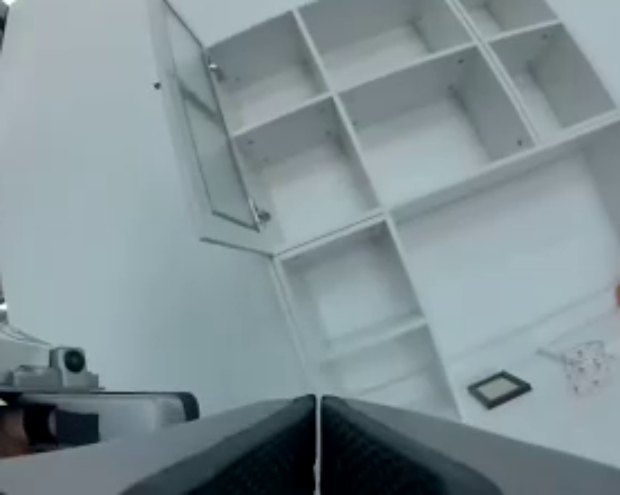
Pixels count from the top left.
I want to know how far the spot near column 585, row 368 is from the camera. I need it in centimetres. Reply in plain English.

It's 51.0 centimetres away.

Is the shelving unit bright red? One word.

White.

Please give distance of the spot at column 298, row 16 from the spot near column 585, row 368. I need it in centimetres. Reply in plain English.

108.0 centimetres

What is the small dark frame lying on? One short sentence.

It is lying on a white surface by the shelving unit.

How much more distant than the spot at column 298, row 16 is the spot at column 12, row 193? I need it in centimetres. Reply in plain English.

It's 46.3 centimetres farther away.

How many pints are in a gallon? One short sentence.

There are eight pints in a gallon.

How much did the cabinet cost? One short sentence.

I can't tell the cabinet's price from a photo.

